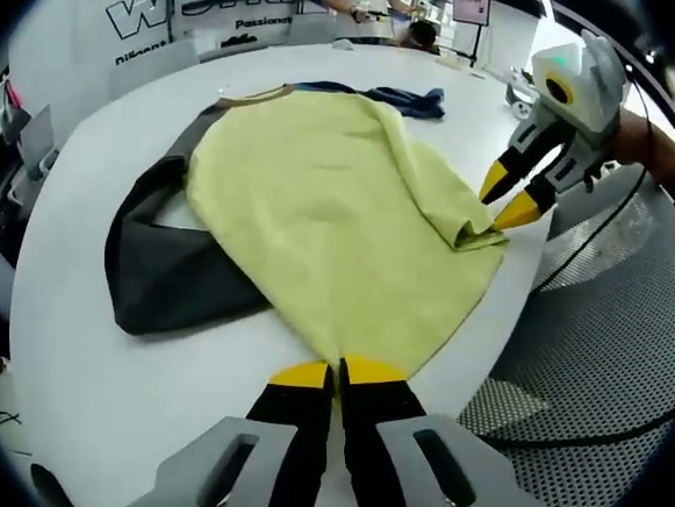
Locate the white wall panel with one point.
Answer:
(145, 23)

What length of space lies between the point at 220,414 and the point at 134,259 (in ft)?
0.36

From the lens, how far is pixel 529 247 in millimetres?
185

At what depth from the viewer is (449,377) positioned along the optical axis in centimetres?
11.9

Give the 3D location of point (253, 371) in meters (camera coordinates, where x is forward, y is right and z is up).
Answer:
(0.115, -0.044, -0.063)

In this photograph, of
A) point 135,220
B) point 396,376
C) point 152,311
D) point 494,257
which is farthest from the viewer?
point 494,257

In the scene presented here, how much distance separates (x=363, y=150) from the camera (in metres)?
0.24

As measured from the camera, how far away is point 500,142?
33.0 centimetres

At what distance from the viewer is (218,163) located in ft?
0.67

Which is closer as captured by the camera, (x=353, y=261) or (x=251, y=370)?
(x=251, y=370)

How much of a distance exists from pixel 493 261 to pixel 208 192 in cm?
24.0

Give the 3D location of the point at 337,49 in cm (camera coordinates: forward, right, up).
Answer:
(80.6, 0.6, 88.9)

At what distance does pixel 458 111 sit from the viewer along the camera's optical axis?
0.39 metres

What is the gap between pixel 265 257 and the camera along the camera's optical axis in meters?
0.15

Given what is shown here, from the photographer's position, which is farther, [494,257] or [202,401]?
[494,257]

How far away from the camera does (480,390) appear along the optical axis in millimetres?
118

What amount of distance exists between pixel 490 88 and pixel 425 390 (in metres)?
1.19

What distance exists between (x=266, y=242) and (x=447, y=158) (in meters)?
0.23
